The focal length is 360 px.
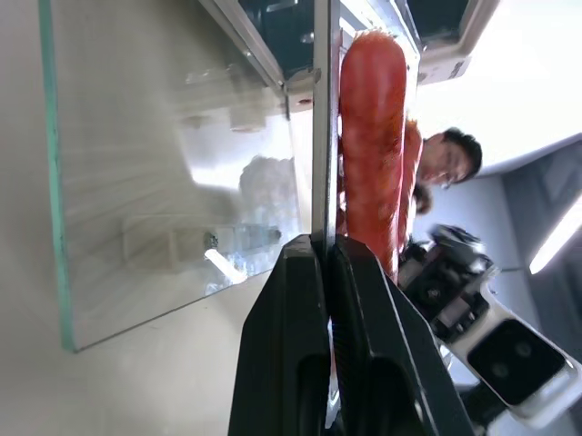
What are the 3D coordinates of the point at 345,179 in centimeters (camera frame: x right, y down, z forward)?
(1.7, -1.3, 11.6)

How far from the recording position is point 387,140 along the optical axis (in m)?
0.106

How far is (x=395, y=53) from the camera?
9.8cm

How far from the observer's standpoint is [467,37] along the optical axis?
0.926 ft

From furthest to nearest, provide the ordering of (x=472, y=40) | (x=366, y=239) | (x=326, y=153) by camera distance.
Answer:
(x=472, y=40) > (x=366, y=239) > (x=326, y=153)

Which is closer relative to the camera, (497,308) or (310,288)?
(310,288)

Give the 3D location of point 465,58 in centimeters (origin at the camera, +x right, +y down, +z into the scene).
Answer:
(14.3, -13.2, 29.1)

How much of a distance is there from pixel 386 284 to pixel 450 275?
0.585ft

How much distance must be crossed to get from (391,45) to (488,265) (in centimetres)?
17.3

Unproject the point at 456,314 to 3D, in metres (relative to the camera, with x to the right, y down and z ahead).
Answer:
(0.102, 0.059, 0.219)

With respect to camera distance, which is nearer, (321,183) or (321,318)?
(321,318)

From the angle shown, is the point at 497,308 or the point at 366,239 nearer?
the point at 366,239

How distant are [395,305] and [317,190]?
0.035 metres

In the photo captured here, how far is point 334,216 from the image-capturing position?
0.300 feet

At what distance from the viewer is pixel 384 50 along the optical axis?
0.317 ft

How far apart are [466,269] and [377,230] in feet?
0.428

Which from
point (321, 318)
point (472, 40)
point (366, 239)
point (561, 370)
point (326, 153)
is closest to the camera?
point (321, 318)

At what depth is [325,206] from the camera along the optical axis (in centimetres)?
8.8

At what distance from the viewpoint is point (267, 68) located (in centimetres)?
33.8

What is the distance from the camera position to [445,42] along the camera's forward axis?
0.959 ft

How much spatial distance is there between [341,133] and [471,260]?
0.156m

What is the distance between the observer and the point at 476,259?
0.717 ft
